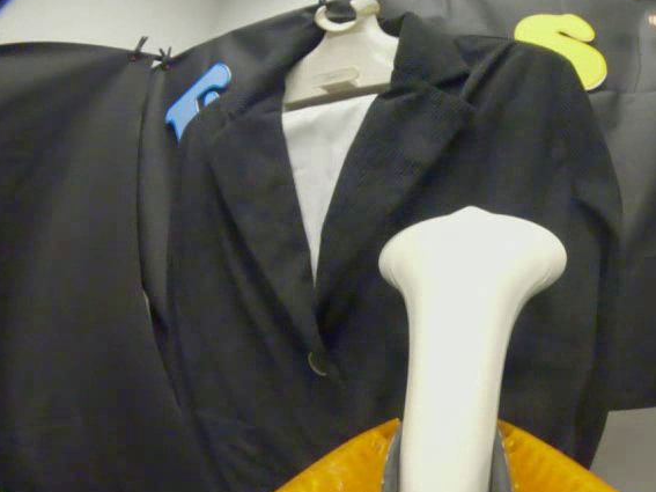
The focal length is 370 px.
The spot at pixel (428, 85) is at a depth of 0.251 m.
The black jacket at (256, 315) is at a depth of 0.294 m.
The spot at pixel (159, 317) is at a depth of 0.964 m.
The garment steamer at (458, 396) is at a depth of 0.105 m.
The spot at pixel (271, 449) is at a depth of 0.286 m.
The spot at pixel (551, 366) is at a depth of 0.199 m.
